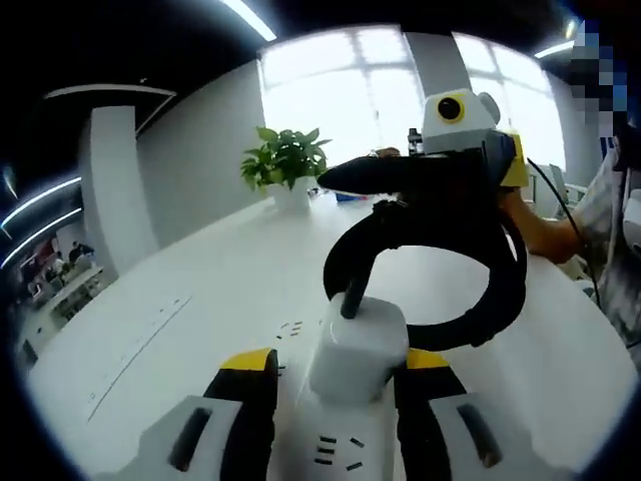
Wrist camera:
the spot at pixel [387, 252] depth from viewpoint	0.33m.
point-to-point distance the spot at pixel [340, 125]–the spot at pixel [387, 252]	2.07m.
further back: the spot at pixel [357, 147] or the spot at pixel [198, 321]	The spot at pixel [357, 147].
